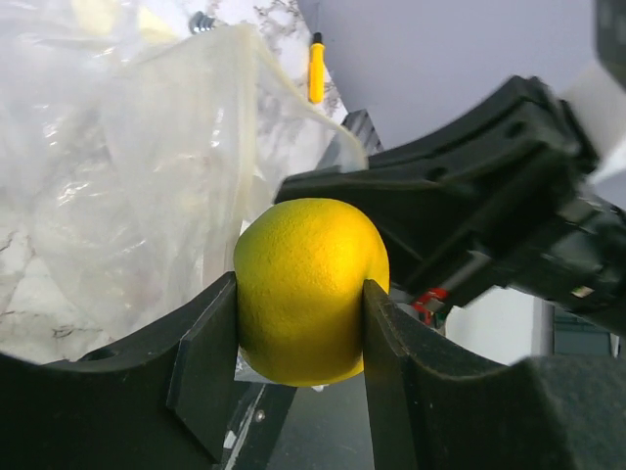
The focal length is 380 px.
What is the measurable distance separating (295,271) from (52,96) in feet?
0.847

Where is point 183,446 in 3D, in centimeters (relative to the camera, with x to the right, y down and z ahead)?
(-2.8, 4.3, 8.0)

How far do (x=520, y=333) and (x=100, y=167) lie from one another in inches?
101.03

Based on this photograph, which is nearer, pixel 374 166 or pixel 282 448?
pixel 374 166

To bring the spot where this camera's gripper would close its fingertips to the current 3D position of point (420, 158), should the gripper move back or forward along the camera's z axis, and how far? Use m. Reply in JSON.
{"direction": "forward", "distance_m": 0.022}

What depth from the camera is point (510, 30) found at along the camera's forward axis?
480 millimetres

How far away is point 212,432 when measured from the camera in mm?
101

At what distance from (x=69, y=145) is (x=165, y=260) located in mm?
114

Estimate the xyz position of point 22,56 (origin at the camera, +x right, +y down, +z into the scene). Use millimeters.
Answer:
(-198, -124, 256)

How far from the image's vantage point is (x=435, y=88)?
22.60 inches

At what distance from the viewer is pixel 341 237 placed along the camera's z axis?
131 mm

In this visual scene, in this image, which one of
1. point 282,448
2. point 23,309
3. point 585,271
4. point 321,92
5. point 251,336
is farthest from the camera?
point 321,92

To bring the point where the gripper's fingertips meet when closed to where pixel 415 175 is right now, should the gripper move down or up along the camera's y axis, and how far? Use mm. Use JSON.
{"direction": "up", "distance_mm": 46}

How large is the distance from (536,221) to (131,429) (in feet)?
0.478

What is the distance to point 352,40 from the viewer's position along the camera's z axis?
0.562 metres

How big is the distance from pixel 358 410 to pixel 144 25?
568 millimetres

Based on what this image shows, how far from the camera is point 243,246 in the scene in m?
0.136

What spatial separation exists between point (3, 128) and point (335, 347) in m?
0.263

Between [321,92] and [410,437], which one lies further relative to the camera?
[321,92]

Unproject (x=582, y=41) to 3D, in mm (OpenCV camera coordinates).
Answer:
(324, -240, 460)

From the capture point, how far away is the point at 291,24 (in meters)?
0.505

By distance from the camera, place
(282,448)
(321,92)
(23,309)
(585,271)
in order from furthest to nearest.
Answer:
(321,92)
(282,448)
(23,309)
(585,271)

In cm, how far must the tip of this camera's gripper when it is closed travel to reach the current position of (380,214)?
5.8

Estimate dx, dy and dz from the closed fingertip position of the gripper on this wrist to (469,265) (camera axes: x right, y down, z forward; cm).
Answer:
(7.2, -0.8, 1.4)

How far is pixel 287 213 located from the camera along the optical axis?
0.137m

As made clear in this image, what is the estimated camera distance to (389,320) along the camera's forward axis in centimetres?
9.7

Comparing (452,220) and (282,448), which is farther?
(282,448)
